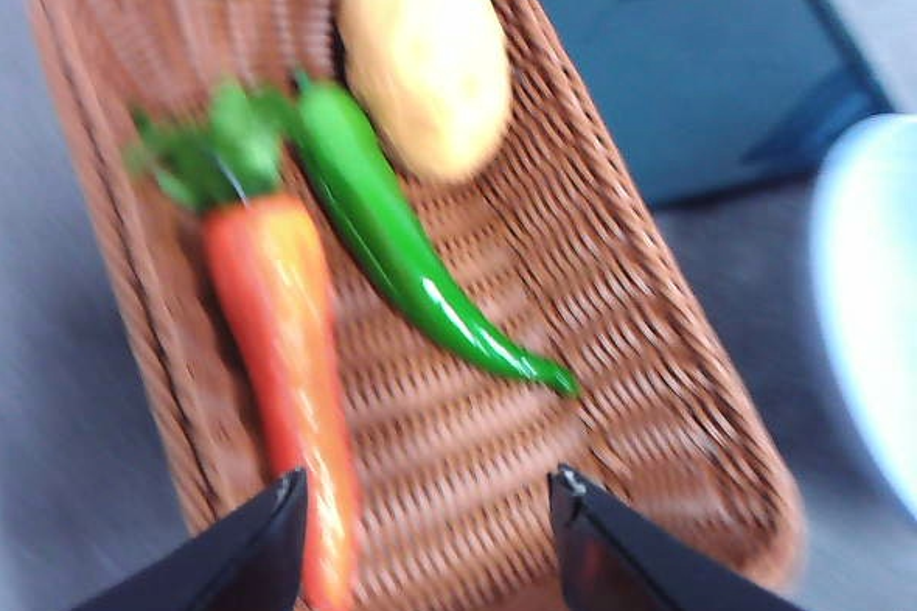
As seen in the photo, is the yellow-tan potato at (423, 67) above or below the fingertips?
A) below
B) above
B)
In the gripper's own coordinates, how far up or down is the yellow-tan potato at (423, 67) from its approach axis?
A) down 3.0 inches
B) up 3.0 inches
B)
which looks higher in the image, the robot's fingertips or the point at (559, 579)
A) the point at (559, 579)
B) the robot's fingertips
B)
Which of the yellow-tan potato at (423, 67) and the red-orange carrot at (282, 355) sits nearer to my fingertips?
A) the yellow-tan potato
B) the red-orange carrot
B)
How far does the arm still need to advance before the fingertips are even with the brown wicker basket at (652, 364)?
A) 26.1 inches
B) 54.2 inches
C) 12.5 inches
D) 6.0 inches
D)
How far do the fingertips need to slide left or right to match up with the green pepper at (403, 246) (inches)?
Left 0.5 inches.
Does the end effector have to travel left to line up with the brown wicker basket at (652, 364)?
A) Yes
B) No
B)
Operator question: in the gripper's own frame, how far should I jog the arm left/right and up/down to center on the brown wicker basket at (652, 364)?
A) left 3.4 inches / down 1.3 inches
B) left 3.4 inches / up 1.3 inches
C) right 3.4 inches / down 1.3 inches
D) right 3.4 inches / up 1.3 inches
C)
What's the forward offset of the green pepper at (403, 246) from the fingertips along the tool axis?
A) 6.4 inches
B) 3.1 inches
A)
